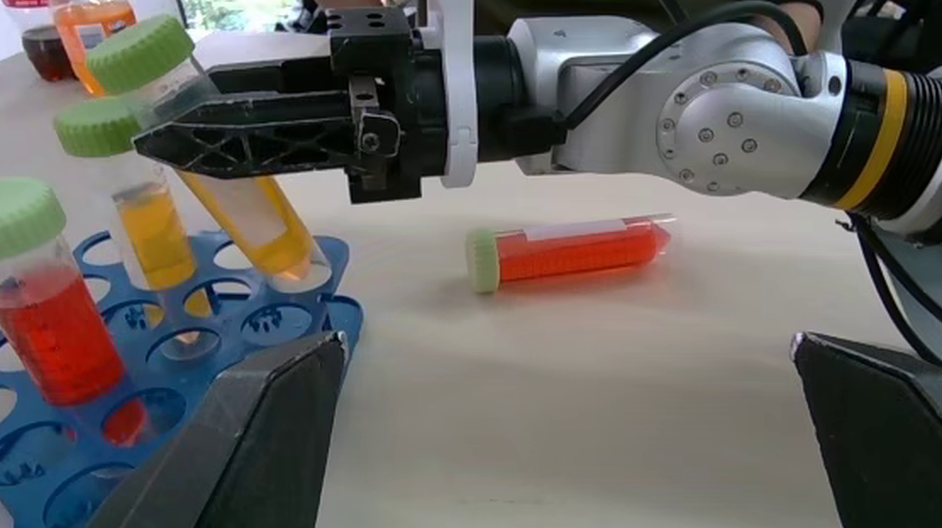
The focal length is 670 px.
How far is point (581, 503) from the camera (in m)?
0.265
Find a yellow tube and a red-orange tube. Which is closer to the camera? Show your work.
Yellow tube: pixel (151, 219), depth ≈ 27.5 cm
Red-orange tube: pixel (571, 249), depth ≈ 37.0 cm
Compare the depths: 27.5 < 37.0
Closer to the camera: yellow tube
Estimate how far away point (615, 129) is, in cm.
26.8
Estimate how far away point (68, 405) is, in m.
0.243
